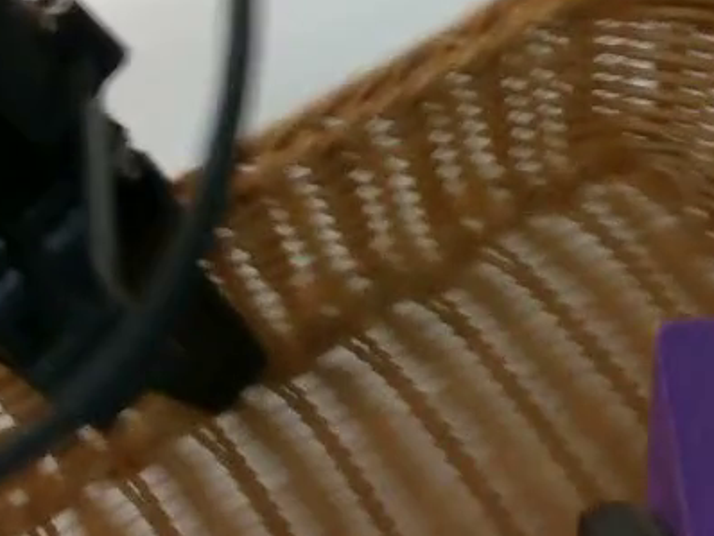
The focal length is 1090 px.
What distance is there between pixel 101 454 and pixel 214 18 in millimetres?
248

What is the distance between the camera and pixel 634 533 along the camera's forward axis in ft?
0.35

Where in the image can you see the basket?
[393, 420]

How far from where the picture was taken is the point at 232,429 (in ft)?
1.38

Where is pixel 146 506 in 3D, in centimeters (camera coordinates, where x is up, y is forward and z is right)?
(-8.9, 40.8, -7.8)

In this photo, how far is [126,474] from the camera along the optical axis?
414 mm

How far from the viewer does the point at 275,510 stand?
15.87 inches

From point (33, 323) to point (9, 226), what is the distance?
0.080 ft

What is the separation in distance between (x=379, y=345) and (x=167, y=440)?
0.09 metres

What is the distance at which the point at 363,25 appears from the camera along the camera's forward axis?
55.5cm

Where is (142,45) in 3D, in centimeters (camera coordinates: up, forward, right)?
(11.2, 55.5, -10.8)

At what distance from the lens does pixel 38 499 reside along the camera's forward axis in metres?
0.41

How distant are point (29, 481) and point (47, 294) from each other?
16.9cm

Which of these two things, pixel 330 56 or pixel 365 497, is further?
pixel 330 56

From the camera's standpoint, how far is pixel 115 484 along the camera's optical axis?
1.353 feet

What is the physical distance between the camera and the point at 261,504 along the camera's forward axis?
15.93 inches

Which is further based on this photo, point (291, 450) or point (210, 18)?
point (210, 18)

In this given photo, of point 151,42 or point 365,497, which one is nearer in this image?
point 365,497
